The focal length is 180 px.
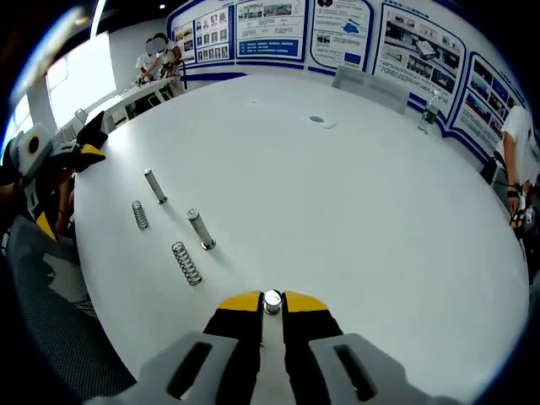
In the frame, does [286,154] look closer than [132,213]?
No

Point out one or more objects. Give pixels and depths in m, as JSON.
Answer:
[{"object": "end pin", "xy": [272, 300], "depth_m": 0.108}]

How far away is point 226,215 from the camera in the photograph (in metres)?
0.22

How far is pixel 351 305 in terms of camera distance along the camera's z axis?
150 millimetres

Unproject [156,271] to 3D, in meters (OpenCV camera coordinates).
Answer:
(-0.134, 0.073, 0.164)

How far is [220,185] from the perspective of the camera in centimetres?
25.1

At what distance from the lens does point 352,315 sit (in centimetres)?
14.3

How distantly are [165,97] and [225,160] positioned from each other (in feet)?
7.89

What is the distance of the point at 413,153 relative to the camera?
36.9cm

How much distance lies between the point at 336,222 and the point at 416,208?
0.563ft

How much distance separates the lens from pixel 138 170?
0.28 meters

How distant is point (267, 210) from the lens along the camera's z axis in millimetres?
224

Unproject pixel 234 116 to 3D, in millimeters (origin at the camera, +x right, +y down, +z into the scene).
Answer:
(-102, -239, 416)

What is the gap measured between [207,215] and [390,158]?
388 millimetres

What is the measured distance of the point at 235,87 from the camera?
2.155 feet

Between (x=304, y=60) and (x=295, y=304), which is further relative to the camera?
(x=304, y=60)

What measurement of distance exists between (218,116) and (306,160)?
296 mm

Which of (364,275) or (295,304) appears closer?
(295,304)
